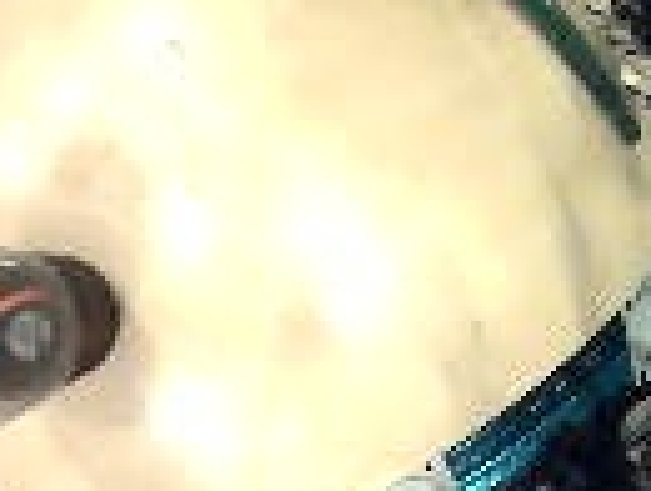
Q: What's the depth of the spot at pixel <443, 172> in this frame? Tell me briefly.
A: Approximately 0.374 m.
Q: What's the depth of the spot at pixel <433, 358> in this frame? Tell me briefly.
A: Approximately 0.354 m.
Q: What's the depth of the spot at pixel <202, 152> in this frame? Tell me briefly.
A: Approximately 0.332 m.
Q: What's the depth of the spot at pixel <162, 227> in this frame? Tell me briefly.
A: Approximately 0.317 m.
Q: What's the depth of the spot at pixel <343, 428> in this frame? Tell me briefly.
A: Approximately 0.330 m.
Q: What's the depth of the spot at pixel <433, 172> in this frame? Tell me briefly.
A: Approximately 0.372 m.
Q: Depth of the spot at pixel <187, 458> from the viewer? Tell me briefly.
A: Close to 0.295 m.
